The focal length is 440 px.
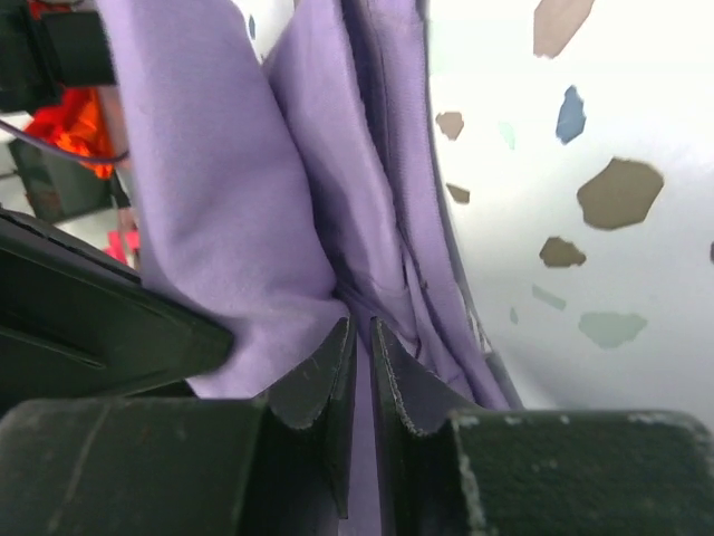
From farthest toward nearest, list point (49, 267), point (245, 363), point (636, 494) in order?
point (245, 363) > point (49, 267) > point (636, 494)

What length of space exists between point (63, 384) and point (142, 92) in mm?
88

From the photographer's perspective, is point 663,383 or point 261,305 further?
point 261,305

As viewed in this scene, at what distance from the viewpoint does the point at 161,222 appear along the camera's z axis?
0.128 metres

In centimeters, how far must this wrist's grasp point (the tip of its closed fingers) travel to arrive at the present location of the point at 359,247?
2.9

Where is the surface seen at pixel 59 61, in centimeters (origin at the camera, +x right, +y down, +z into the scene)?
(-25.8, -17.9, 36.5)

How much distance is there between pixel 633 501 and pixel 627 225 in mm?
81

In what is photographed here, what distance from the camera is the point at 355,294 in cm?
16.8

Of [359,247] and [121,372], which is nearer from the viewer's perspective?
[121,372]

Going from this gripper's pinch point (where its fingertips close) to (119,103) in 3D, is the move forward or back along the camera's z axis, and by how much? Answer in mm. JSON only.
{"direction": "forward", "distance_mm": 437}

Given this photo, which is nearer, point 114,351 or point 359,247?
point 114,351

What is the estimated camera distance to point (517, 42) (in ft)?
0.336

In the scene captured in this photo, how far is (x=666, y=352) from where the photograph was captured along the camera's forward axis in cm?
9.7

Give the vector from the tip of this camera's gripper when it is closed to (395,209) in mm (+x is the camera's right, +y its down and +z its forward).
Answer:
(11, -40, 0)

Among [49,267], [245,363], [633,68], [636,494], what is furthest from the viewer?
[245,363]

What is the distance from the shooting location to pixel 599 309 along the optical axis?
0.353 ft

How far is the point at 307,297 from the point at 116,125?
654 millimetres

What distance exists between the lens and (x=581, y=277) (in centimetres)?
10.8

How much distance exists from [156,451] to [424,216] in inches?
4.68

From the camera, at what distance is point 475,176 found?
12.6 centimetres

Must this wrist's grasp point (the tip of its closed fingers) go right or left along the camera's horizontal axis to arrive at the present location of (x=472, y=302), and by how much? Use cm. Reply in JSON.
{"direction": "right", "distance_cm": 3.6}

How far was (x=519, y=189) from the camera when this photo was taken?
0.115m

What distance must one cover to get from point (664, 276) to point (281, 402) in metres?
0.083

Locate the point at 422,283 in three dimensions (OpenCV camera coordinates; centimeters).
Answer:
(1.9, 0.3, 15.0)

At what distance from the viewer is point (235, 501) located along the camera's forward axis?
34mm

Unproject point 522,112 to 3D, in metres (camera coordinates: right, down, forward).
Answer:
(0.038, -0.040, 0.107)

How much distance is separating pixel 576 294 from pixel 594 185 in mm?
28
